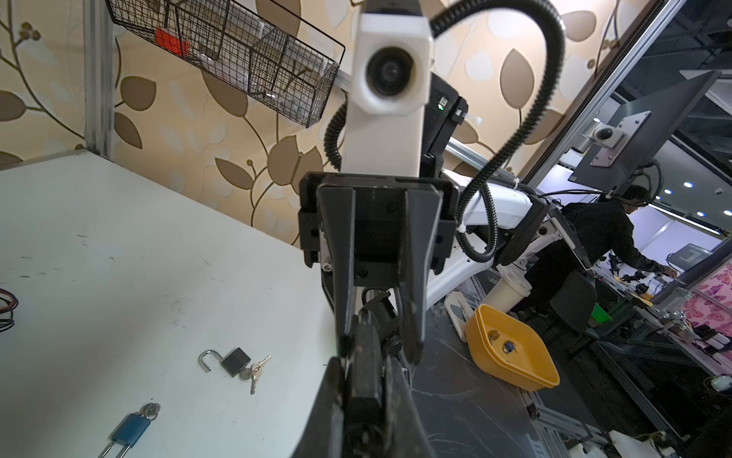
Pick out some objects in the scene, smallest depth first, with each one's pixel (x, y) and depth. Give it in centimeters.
black padlock: [237, 360]; 40.4 cm
metal key: [253, 373]; 40.6 cm
black monitor: [647, 122]; 51.6 cm
yellow plastic basin: [505, 348]; 74.9 cm
white bucket: [512, 287]; 78.4 cm

